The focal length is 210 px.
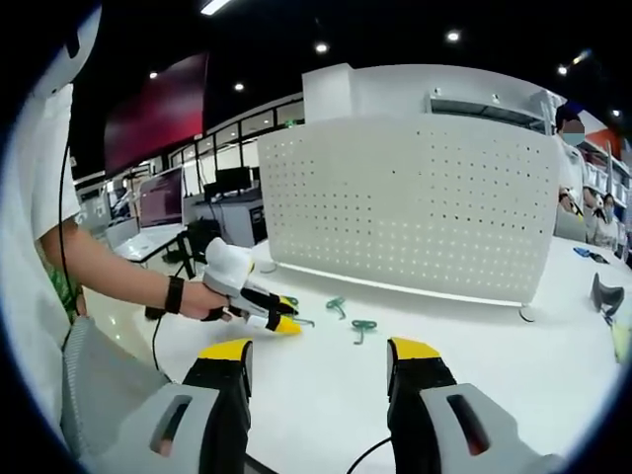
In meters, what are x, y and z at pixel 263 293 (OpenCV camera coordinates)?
(-0.103, 0.091, 0.368)

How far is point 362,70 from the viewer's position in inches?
84.49

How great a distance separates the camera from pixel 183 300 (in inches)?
10.32

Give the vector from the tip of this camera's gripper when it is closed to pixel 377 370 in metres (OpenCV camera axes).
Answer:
(0.073, 0.128, 0.126)

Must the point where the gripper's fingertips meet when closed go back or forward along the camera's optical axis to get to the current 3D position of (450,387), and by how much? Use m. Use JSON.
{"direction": "back", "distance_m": 0.074}

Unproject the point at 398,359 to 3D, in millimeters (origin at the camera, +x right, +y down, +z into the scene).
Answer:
(36, 52, 79)

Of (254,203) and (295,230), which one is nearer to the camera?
(295,230)

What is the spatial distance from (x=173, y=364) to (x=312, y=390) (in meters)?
0.24

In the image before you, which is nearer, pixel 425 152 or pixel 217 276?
pixel 217 276

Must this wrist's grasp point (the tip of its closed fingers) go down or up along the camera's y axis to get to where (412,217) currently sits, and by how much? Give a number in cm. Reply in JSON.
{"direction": "up", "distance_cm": 10.7}

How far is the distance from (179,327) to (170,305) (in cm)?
14.3

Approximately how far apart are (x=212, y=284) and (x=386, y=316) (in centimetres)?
30.9

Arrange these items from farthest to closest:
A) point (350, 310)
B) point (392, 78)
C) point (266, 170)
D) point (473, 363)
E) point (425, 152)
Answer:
1. point (392, 78)
2. point (266, 170)
3. point (350, 310)
4. point (425, 152)
5. point (473, 363)

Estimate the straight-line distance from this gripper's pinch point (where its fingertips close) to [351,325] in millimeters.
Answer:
248

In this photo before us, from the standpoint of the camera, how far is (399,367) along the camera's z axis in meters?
0.07

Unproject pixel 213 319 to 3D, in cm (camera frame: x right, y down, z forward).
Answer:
(-17.8, 12.7, 30.5)

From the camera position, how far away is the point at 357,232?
449 mm

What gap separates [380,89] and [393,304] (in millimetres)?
2908

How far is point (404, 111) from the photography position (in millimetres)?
2136

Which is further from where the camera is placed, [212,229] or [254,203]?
[212,229]

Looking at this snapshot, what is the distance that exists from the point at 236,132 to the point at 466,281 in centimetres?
512.8

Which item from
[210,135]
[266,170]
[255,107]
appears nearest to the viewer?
[266,170]

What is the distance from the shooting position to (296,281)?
1.682 ft

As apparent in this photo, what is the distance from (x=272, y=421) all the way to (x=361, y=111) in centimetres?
308.0

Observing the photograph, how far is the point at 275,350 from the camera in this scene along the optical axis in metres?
0.31

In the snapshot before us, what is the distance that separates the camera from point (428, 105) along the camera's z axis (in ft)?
5.01

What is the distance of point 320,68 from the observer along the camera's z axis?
2.23m
